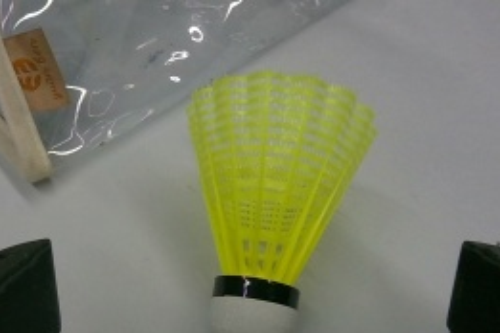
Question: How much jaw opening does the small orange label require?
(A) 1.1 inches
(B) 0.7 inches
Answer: (B) 0.7 inches

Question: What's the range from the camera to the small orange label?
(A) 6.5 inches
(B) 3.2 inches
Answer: (A) 6.5 inches

